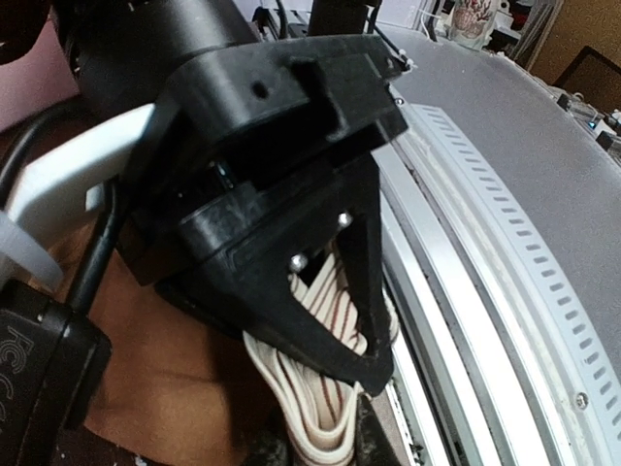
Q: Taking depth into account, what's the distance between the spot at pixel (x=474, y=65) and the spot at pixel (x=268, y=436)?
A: It comes to 59.5 cm.
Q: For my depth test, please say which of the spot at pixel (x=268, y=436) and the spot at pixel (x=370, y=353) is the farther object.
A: The spot at pixel (x=370, y=353) is further away.
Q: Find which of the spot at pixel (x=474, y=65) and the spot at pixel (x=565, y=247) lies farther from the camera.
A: It's the spot at pixel (x=474, y=65).
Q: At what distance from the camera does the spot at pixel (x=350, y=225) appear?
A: I'd say 10.3 cm.
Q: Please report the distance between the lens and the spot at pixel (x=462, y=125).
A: Roughly 28.6 cm.
